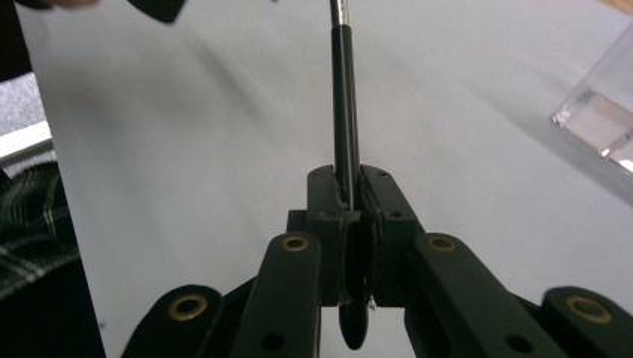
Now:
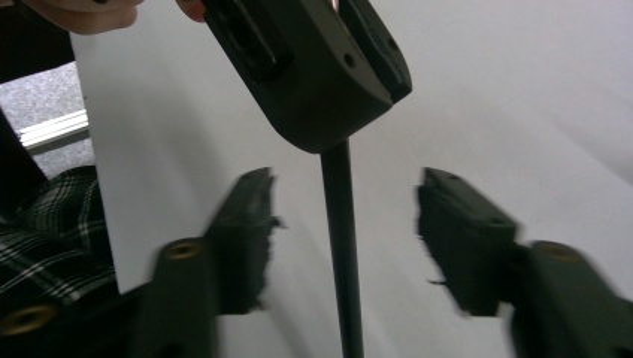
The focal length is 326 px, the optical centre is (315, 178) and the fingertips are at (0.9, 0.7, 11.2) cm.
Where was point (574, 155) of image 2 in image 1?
[485, 114]
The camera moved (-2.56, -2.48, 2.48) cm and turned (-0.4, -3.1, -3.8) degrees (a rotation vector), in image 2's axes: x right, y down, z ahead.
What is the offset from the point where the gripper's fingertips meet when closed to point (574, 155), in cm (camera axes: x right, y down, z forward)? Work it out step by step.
Match in image 1: (485, 114)
Lens distortion: small
Corrected for the turn = (485, 114) rotated by (0.4, 3.1, 3.8) degrees = (512, 122)
Parallax in x = 512 − 574 = -62 px
Pixels from centre = 512 − 315 = 197 px
Depth = (focal length × move right − pixels from centre × move ahead) / parallax = (326 × (-2.56) − 197 × 2.48) / (-62) = (-834.56 − 488.56) / (-62) = -1323.12 / (-62) = 21.3 cm
Right of the camera ≈ 17.1 cm
Down from the camera ≈ -1.5 cm
Offset = (right, down, depth) − fingertips = (17.1, -1.5, 21.3) − (0.9, 0.7, 11.2) = (16.2, -2.2, 10.1) cm
Between the fingers? no
